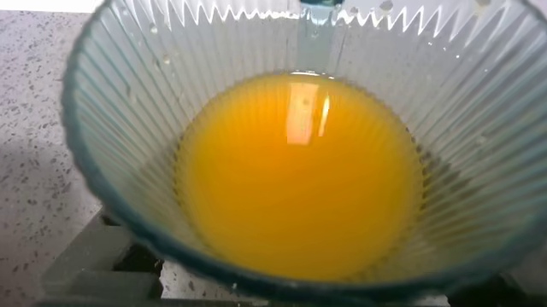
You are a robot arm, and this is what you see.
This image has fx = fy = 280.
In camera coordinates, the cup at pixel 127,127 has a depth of 95 mm.
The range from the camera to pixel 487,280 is 65 mm.
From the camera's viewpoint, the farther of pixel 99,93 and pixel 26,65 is pixel 26,65.
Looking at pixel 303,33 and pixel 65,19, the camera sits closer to pixel 303,33.
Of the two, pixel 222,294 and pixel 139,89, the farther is pixel 222,294.
